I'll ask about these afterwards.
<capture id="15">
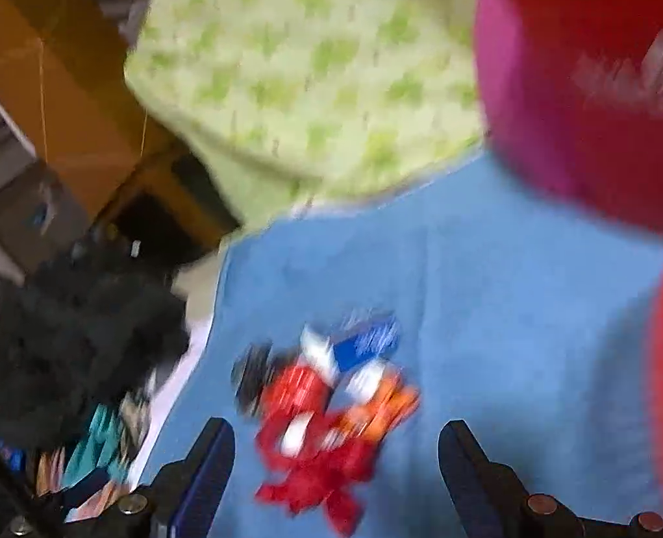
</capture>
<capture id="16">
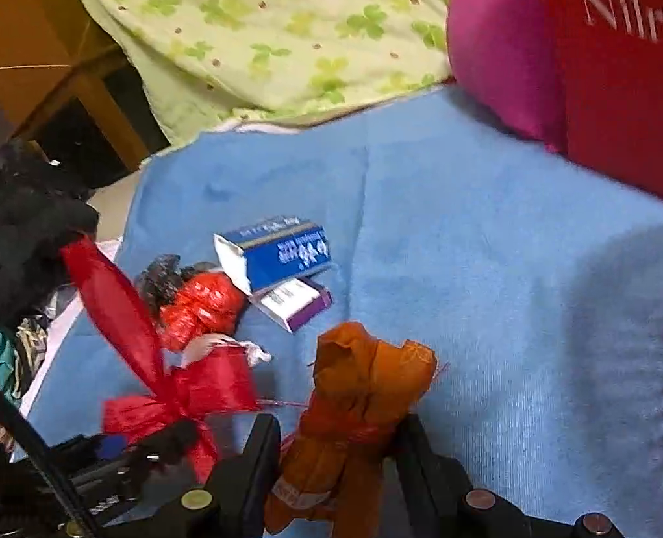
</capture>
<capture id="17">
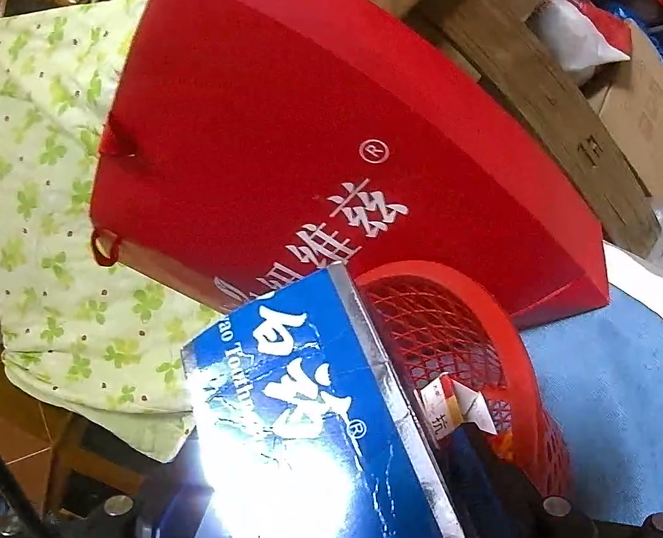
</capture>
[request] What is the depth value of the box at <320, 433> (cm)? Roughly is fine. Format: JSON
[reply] {"answer_cm": 9}
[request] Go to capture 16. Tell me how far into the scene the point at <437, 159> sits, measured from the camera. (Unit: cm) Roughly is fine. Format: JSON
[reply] {"answer_cm": 45}
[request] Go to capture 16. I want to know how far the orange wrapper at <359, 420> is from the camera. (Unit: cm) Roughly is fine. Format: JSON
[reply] {"answer_cm": 10}
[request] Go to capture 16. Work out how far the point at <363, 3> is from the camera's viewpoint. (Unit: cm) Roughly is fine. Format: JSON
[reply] {"answer_cm": 80}
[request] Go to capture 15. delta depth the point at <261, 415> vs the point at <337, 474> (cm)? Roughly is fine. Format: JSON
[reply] {"answer_cm": 17}
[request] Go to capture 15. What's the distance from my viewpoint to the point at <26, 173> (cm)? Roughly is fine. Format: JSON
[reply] {"answer_cm": 363}
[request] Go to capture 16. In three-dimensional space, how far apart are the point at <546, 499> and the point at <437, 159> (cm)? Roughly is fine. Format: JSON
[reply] {"answer_cm": 39}
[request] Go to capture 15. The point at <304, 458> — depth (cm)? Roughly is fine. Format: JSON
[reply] {"answer_cm": 33}
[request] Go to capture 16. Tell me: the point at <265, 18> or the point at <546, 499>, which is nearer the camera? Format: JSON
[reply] {"answer": "point at <546, 499>"}
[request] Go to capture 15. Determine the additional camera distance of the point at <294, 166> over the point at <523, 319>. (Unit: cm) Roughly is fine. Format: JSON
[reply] {"answer_cm": 67}
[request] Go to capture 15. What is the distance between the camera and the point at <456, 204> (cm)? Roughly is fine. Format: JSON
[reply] {"answer_cm": 62}
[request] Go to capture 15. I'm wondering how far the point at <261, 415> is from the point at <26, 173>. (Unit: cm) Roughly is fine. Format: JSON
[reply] {"answer_cm": 493}
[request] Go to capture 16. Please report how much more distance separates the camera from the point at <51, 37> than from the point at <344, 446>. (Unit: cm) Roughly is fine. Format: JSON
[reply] {"answer_cm": 67}
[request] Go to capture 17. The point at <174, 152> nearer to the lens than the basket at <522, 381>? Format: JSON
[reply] {"answer": false}
